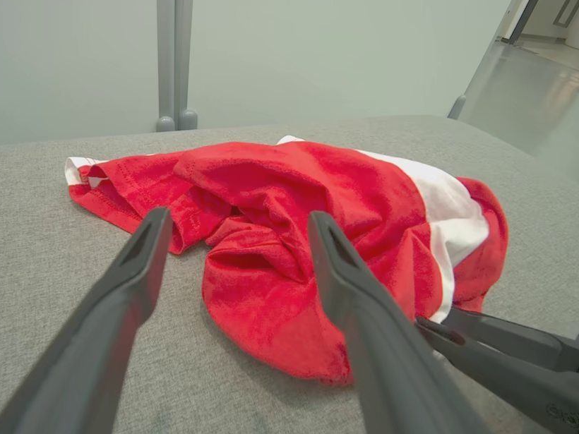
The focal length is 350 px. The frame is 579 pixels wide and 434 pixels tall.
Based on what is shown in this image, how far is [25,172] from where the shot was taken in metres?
0.255

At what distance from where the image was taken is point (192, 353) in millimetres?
179

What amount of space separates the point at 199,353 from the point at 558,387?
0.155 metres

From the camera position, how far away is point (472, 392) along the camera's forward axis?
21.4 cm

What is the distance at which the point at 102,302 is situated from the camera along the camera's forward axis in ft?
0.217

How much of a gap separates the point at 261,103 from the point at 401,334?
76.4 cm

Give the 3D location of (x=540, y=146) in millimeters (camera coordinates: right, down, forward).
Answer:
(1155, -331, 1767)

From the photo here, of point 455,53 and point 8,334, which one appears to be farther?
point 455,53

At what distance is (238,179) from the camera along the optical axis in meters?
0.206

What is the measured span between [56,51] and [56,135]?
0.488 ft

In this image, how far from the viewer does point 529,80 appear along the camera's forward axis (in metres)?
2.750

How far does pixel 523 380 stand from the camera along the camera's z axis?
15.7 centimetres

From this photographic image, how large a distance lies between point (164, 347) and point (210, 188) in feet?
0.310

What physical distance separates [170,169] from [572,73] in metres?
4.076

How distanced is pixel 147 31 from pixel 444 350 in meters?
0.603

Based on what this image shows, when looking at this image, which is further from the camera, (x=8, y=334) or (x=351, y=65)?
(x=351, y=65)

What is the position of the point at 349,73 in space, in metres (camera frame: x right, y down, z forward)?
(0.145, -0.350, 0.856)

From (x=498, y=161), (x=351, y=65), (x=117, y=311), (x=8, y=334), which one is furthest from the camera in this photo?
(x=351, y=65)

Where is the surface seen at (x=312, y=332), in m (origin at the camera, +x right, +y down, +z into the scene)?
(0.010, 0.053, 0.164)

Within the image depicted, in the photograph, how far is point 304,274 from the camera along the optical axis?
19.2 cm

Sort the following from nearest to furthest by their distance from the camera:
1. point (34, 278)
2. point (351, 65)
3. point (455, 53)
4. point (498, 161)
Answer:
1. point (34, 278)
2. point (498, 161)
3. point (351, 65)
4. point (455, 53)

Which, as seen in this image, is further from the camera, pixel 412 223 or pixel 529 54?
pixel 529 54

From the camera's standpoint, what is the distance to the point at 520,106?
2202 millimetres
